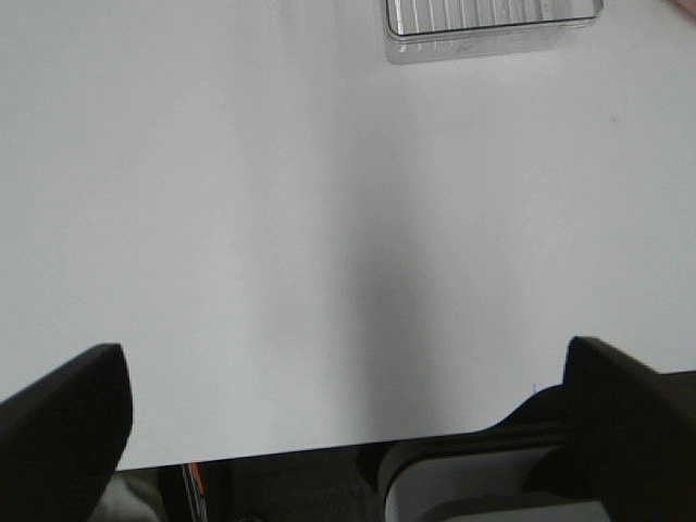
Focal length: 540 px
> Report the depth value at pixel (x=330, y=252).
36.0 cm
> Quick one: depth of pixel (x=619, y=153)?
37.1 cm
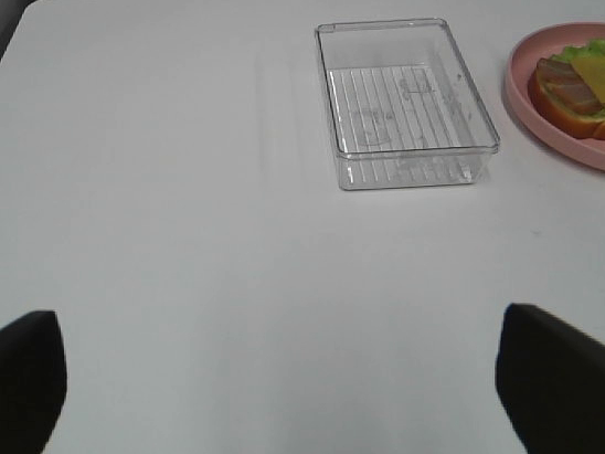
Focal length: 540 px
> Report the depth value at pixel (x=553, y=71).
53.4 cm
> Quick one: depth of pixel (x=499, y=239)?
45.0 cm
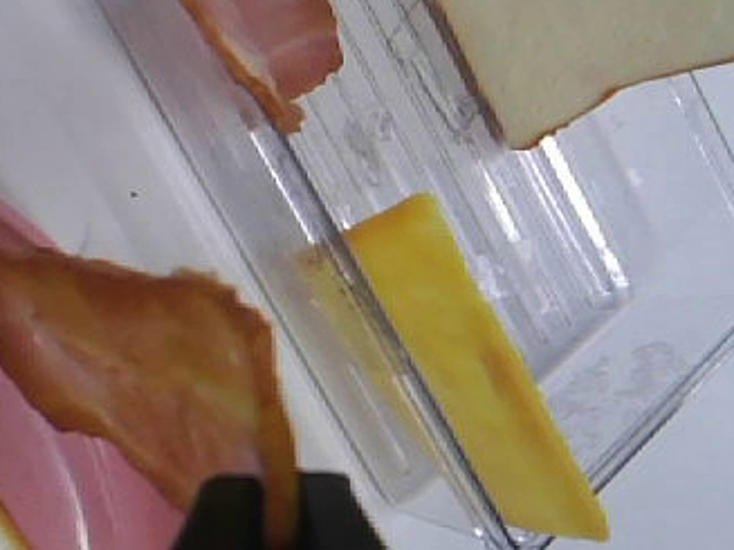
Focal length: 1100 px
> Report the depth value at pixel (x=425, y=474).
29.9 cm
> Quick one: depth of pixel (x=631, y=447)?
28.7 cm
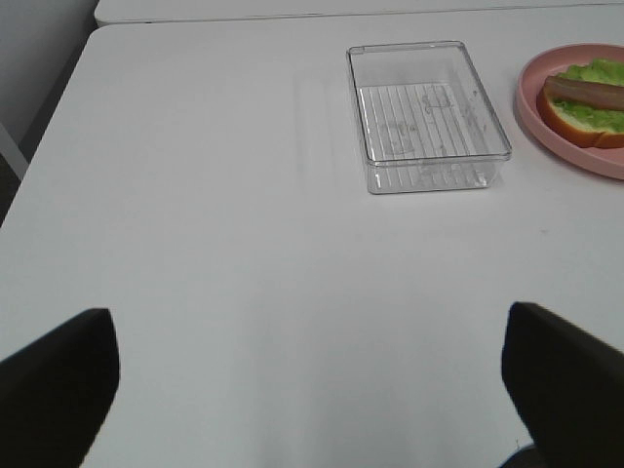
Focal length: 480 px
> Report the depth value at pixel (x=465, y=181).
46.9 cm
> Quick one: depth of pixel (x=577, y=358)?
9.2 cm
